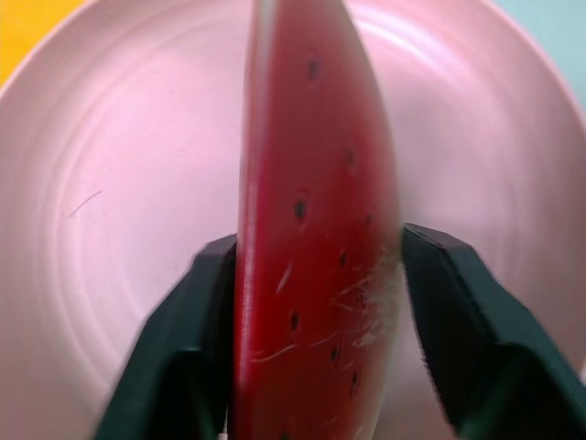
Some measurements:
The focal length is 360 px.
The distance between the lens and pixel x=346, y=258 is 3.1 in.
Looking through the camera, pixel x=401, y=236 is about 4.2 in away.
Pixel x=120, y=252 has a depth from the camera of 5.1 in.
Going straight from pixel x=120, y=252 to pixel x=401, y=236 covers 3.8 in.
Out of pixel x=534, y=73 and pixel x=142, y=65, the one further from the camera is pixel x=142, y=65.
The depth at pixel x=187, y=187 is 5.2 in.
The depth of pixel x=545, y=74 is 4.4 in.
